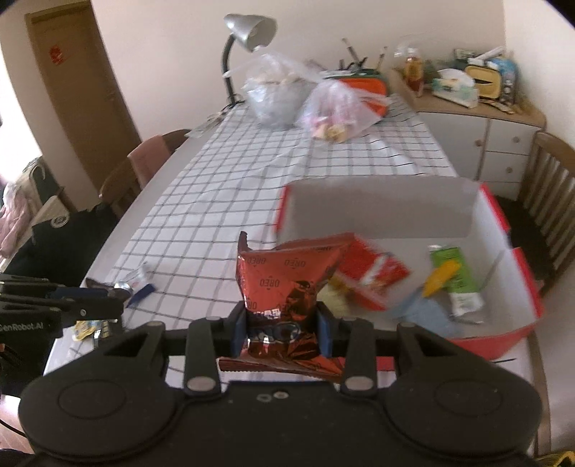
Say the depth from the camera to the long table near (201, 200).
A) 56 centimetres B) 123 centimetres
A

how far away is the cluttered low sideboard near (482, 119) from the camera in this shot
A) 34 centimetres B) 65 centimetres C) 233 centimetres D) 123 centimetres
B

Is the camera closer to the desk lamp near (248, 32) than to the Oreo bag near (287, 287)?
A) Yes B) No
B

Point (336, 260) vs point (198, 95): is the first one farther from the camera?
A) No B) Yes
A

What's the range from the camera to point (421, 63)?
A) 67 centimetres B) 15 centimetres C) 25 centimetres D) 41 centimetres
A

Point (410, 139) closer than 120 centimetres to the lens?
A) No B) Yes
B

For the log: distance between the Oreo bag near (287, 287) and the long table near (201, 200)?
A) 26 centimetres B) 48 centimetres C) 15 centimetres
B

